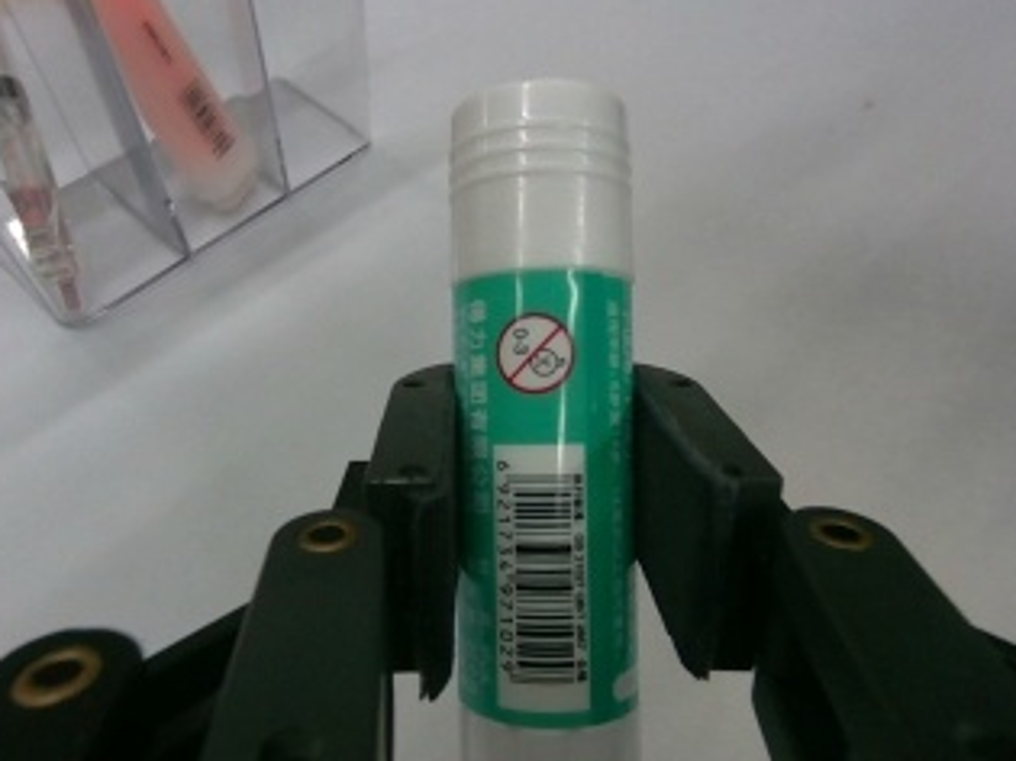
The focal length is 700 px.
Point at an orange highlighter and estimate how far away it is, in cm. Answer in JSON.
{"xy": [169, 85], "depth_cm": 18.3}
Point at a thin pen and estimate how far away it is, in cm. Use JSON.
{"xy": [1, 120], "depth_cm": 15.3}
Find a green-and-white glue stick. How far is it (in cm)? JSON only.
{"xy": [543, 424], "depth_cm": 7.6}
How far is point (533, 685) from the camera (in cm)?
7.6
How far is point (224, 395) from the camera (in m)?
0.202
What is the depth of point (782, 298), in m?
0.238
